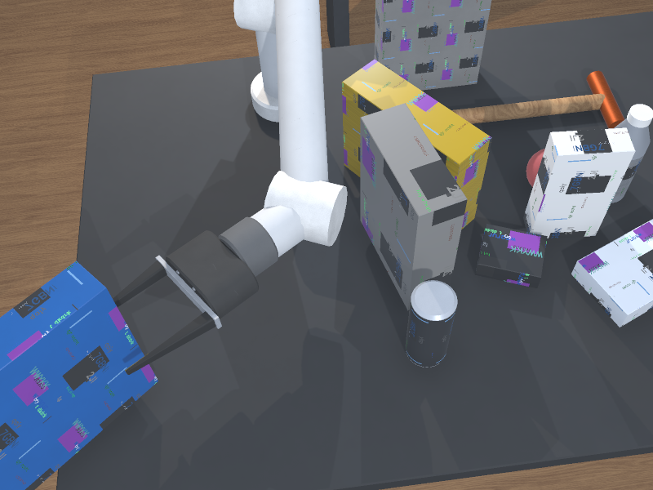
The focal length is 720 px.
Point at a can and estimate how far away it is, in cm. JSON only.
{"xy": [430, 322], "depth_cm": 81.7}
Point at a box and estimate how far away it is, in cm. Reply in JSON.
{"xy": [577, 181], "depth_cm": 91.6}
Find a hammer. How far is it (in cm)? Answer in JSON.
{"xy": [553, 106], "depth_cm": 113.3}
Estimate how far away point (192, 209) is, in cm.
107.6
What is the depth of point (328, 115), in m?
1.173
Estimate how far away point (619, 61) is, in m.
1.216
